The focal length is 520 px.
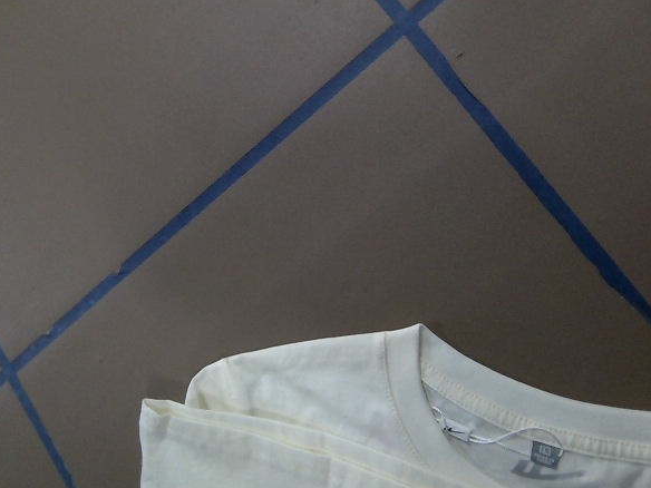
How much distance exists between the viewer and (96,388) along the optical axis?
0.374 metres

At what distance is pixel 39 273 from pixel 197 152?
162 mm

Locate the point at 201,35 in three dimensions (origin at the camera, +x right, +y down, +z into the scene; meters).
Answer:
(-0.086, -0.144, 0.355)

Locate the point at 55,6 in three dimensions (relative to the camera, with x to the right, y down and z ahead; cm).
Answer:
(-20.7, -18.2, 39.0)

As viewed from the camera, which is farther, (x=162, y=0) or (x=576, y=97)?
(x=162, y=0)

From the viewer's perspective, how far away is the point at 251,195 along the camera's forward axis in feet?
1.123

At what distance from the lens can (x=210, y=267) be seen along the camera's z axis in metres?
0.349

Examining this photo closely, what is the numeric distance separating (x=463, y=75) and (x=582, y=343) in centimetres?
16.7

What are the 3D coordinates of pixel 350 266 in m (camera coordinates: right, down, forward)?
(0.016, 0.014, 0.323)

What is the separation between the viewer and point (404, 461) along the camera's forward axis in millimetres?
311

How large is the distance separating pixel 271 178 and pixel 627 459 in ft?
0.856

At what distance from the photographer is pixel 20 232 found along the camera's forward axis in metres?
0.397

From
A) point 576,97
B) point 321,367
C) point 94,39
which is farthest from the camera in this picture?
point 94,39

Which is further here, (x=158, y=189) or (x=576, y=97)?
(x=158, y=189)

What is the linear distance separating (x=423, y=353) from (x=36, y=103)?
34.3 cm

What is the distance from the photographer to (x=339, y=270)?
325 mm

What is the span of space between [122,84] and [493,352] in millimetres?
312

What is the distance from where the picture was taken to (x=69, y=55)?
0.386 meters

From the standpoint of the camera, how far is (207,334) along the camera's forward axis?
0.348m

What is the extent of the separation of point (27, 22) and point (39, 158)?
0.108 meters

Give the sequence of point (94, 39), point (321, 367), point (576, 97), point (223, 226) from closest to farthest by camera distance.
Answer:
point (576, 97)
point (321, 367)
point (223, 226)
point (94, 39)

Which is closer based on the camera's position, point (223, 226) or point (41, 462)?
point (223, 226)

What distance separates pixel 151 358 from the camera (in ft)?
1.182
